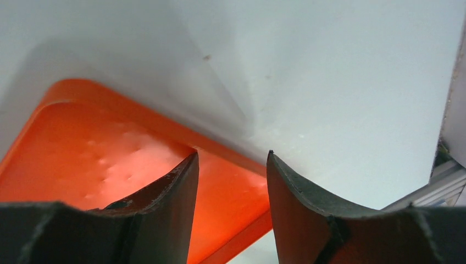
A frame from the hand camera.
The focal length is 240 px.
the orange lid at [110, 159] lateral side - left
